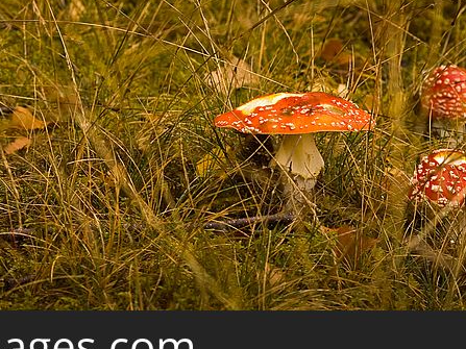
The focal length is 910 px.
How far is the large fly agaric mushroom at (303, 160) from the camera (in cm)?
215.8
